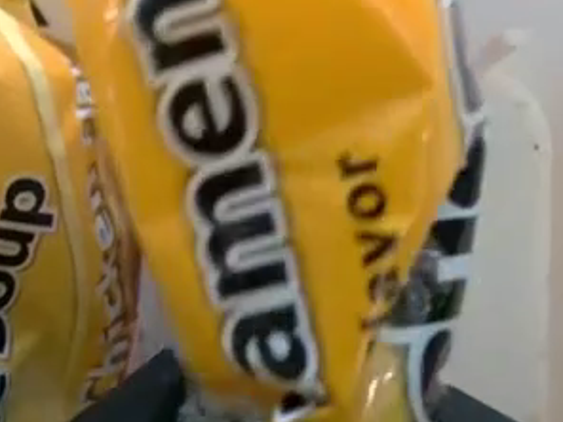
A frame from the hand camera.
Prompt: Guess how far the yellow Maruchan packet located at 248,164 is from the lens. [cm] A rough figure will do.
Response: It's about 6 cm away.

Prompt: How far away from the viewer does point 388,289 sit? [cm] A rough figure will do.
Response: Depth: 6 cm.

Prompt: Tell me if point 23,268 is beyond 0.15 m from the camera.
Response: no

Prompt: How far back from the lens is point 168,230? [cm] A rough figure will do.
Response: Close to 6 cm.

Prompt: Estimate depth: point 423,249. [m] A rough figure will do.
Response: About 0.06 m.

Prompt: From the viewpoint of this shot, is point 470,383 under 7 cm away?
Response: no

